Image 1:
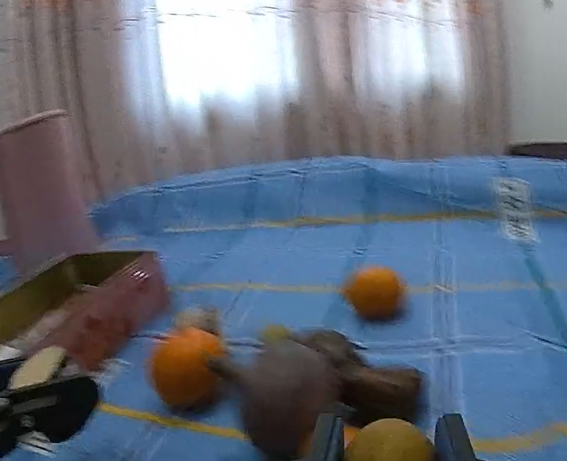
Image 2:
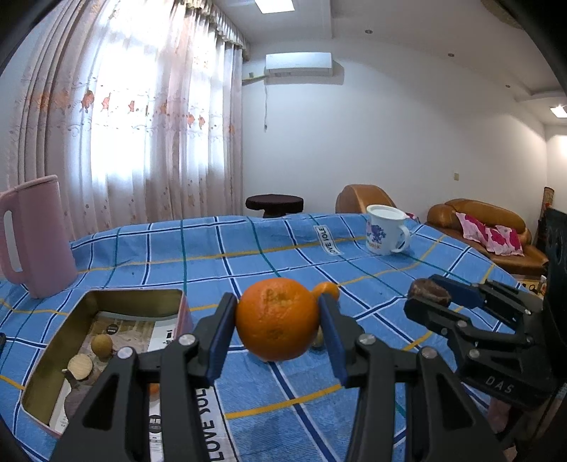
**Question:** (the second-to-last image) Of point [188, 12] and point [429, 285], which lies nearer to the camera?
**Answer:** point [429, 285]

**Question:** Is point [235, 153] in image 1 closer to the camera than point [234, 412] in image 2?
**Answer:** nope

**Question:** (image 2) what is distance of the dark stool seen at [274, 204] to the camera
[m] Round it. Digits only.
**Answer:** 2.1

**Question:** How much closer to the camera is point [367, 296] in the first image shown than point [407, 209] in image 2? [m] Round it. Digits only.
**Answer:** 2.0

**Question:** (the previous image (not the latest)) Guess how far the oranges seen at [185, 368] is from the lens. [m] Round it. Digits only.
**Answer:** 0.2

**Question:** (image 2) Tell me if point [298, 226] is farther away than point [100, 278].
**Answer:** yep

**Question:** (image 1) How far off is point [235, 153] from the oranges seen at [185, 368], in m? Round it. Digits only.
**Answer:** 1.3

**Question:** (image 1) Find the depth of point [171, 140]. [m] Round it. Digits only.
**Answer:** 1.3

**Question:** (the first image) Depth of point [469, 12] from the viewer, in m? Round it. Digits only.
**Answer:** 2.0

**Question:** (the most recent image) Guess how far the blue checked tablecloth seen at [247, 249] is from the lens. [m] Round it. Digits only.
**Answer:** 0.4

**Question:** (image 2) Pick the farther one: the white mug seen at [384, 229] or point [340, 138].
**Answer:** point [340, 138]

